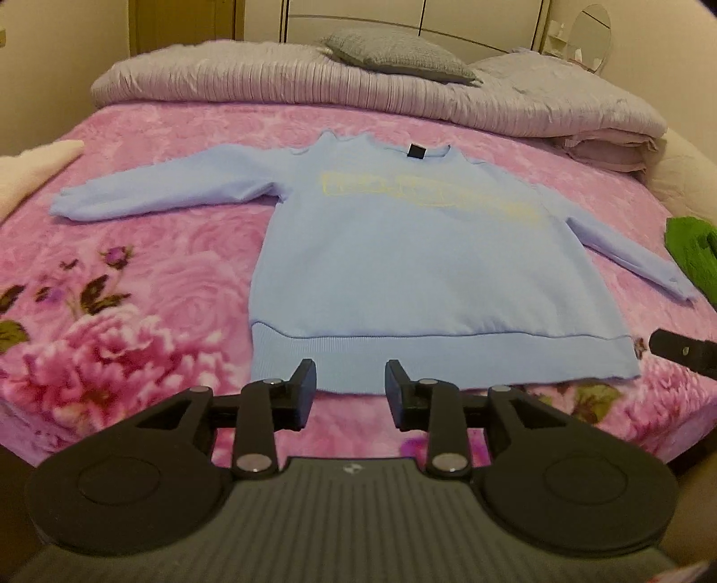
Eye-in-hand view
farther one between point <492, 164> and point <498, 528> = point <492, 164>
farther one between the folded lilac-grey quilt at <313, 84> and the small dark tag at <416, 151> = folded lilac-grey quilt
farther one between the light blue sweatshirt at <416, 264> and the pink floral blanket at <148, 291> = light blue sweatshirt
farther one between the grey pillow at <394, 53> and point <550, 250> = grey pillow at <394, 53>
